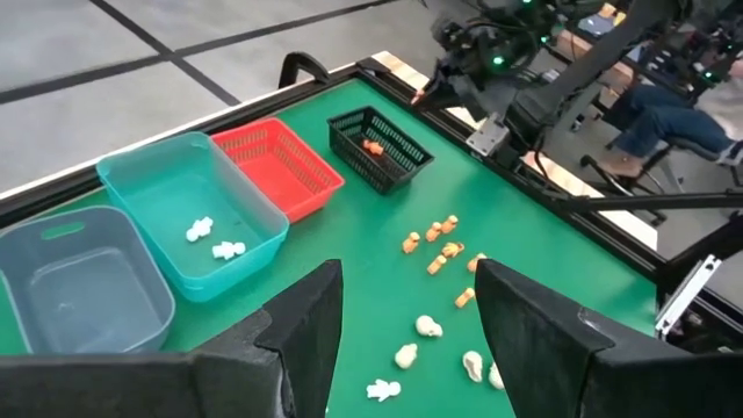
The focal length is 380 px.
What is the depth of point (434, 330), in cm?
46.1
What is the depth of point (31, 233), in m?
0.34
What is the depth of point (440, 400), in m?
0.42
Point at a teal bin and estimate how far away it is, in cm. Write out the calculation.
Location: (174, 181)
Opposite edges: (152, 144), (247, 277)
Span in the image = √((247 − 152)² + (277 − 144)²) = 163 px
Real span ≈ 19.4 cm
Depth = focal length × real span / span in the image = 380 × 19.4 / 163 = 45.2 cm
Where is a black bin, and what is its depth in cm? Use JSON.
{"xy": [354, 123], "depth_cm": 65.1}
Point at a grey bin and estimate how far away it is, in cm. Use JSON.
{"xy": [88, 292], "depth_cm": 36.7}
